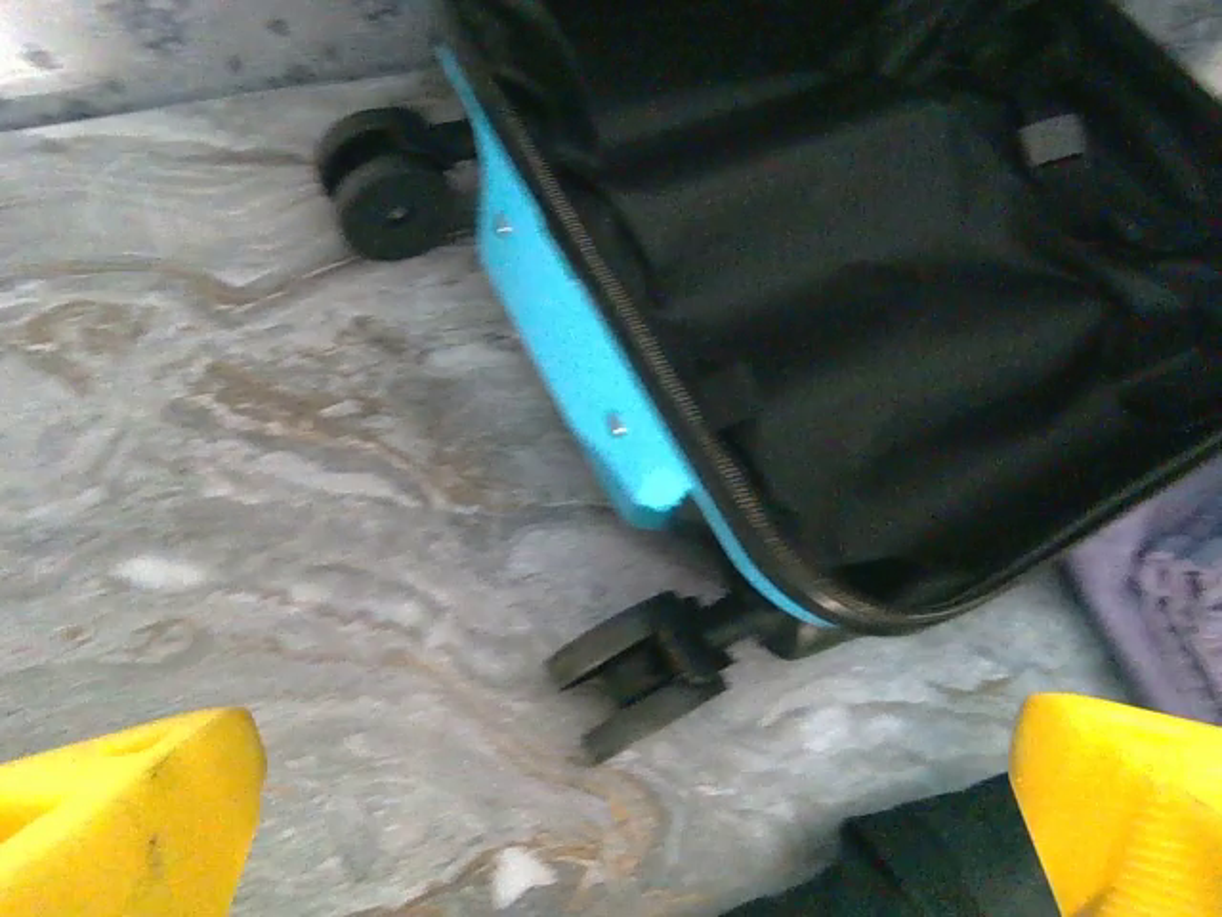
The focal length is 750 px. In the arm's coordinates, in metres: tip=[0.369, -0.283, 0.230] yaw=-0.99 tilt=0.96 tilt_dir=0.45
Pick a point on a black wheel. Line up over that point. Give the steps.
Black wheel: at (392, 201)
Spot straight below the gripper: (525, 824)
Gap right in the picture ≈ -0.080 m
Gap up in the picture ≈ 0.252 m
Picture right, in the arm's axes = (cos(yaw), sin(yaw)) = (cos(-0.99), sin(-0.99)) = (0.549, -0.836)
Picture up, in the arm's axes = (-sin(yaw), cos(yaw)) = (0.836, 0.549)
Move = gap right × picture right + gap up × picture up = -0.080 × (0.549, -0.836) + 0.252 × (0.836, 0.549) = (0.167, 0.205) m
New position = tip + move = (0.369, -0.283) + (0.167, 0.205) = (0.536, -0.078) m
Distance to move = √(0.167² + 0.205²) = 0.264 m
Already lined up (within 0.02 m)? 0.264 ≥ 0.02, so no
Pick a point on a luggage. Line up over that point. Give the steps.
Luggage: at (854, 276)
Spot straight below the gripper: (525, 824)
Gap right in the picture ≈ 0.144 m
Gap up in the picture ≈ 0.245 m
Picture right, in the arm's axes = (cos(yaw), sin(yaw)) = (cos(-0.99), sin(-0.99)) = (0.549, -0.836)
Picture up, in the arm's axes = (-sin(yaw), cos(yaw)) = (0.836, 0.549)
Move = gap right × picture right + gap up × picture up = 0.144 × (0.549, -0.836) + 0.245 × (0.836, 0.549) = (0.284, 0.014) m
New position = tip + move = (0.369, -0.283) + (0.284, 0.014) = (0.653, -0.269) m
Distance to move = √(0.284² + 0.014²) = 0.284 m
Already lined up (within 0.02 m)? 0.284 ≥ 0.02, so no
